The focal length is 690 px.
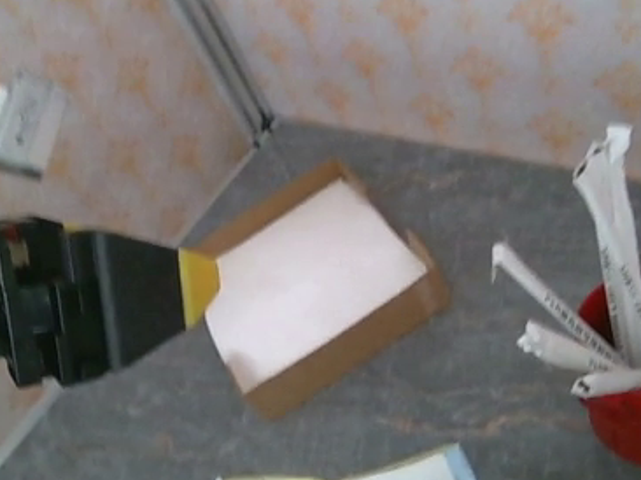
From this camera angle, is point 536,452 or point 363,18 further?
point 363,18

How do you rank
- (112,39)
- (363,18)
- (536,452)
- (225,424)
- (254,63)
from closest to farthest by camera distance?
1. (536,452)
2. (225,424)
3. (363,18)
4. (112,39)
5. (254,63)

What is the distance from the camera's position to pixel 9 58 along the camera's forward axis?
70.9cm

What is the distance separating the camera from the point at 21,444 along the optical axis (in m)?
0.718

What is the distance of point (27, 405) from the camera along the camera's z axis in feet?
2.680

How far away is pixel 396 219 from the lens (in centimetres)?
73.4

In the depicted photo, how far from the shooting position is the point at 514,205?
27.12 inches

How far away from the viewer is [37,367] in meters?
0.272

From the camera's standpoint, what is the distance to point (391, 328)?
0.620 metres

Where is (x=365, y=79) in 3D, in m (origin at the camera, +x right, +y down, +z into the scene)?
(0.050, -0.181, 0.800)

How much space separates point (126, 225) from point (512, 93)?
19.18 inches

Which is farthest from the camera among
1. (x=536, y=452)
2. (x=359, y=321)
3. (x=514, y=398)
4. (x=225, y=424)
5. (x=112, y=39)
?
(x=112, y=39)

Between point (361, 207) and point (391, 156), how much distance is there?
4.24 inches

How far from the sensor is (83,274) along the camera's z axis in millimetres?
277

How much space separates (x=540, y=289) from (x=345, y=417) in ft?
0.790

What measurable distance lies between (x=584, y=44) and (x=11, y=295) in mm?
510

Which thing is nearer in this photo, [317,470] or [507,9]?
[317,470]

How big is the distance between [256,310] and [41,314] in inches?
16.28

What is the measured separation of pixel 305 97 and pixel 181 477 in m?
0.503

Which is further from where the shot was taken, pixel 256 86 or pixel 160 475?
pixel 256 86

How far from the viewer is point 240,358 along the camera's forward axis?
64.8cm

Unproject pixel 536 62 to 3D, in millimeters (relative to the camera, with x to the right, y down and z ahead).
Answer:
(194, -159, 637)

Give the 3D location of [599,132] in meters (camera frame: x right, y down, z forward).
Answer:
(0.258, -0.098, 0.652)
